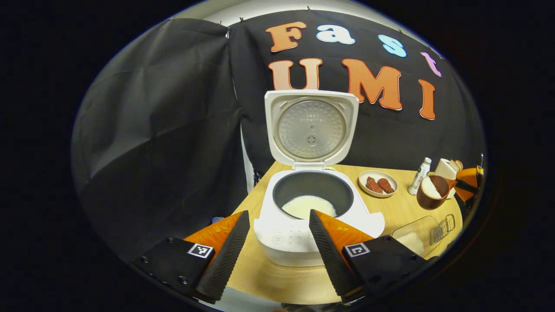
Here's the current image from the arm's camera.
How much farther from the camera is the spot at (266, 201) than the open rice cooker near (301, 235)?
145 millimetres
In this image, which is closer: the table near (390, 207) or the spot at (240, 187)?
the table near (390, 207)
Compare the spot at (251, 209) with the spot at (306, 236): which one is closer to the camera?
the spot at (306, 236)
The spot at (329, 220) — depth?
115 millimetres
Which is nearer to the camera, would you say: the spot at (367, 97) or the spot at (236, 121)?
the spot at (367, 97)
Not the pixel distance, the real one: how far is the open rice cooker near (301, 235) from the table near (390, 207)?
461 millimetres
